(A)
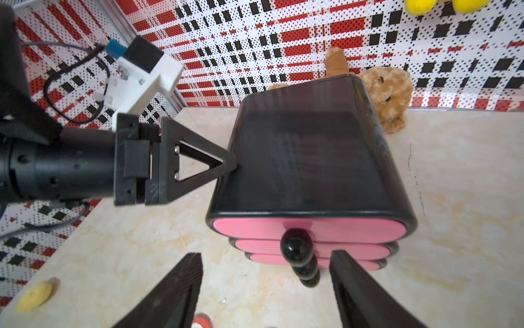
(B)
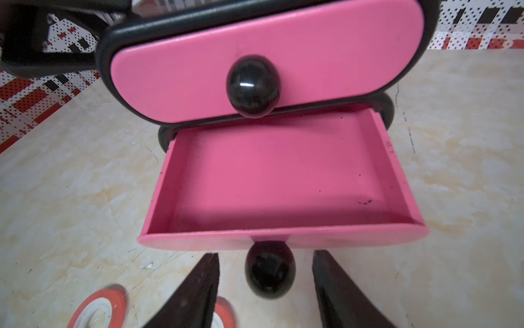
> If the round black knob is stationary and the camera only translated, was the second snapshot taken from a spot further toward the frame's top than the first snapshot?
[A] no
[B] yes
[A]
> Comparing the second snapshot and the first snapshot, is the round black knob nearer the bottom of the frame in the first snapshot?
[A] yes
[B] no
[A]
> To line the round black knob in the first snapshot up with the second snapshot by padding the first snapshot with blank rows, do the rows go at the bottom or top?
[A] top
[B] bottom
[B]
